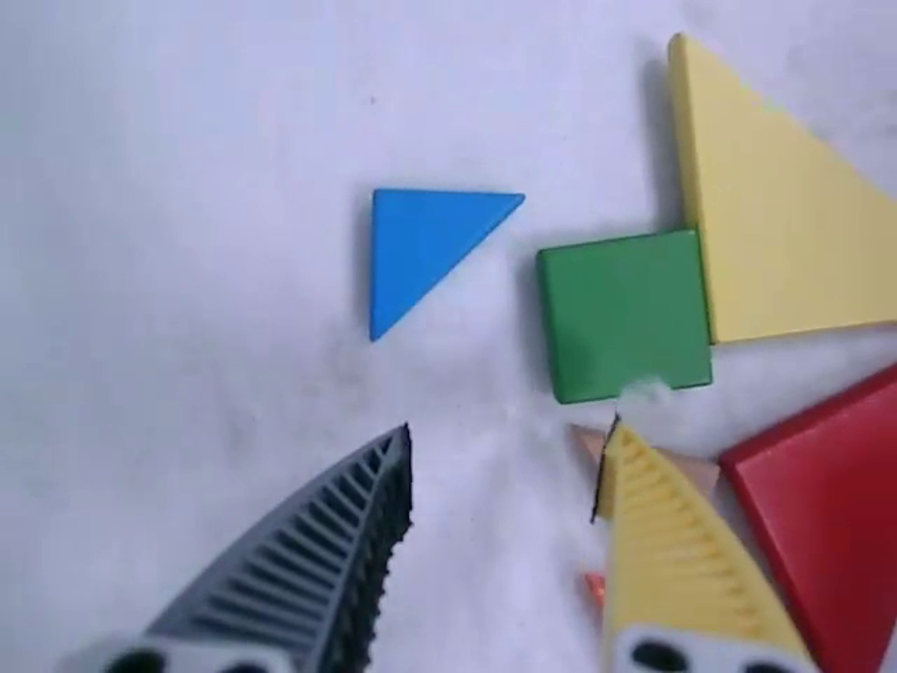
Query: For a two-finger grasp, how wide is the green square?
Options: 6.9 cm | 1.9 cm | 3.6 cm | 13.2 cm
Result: 3.6 cm
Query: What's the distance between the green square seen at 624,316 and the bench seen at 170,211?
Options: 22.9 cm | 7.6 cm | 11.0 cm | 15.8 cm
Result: 11.0 cm
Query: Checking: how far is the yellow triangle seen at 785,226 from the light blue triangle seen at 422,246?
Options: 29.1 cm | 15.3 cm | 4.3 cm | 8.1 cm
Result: 8.1 cm
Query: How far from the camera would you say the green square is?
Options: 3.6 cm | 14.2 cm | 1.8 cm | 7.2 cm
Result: 14.2 cm
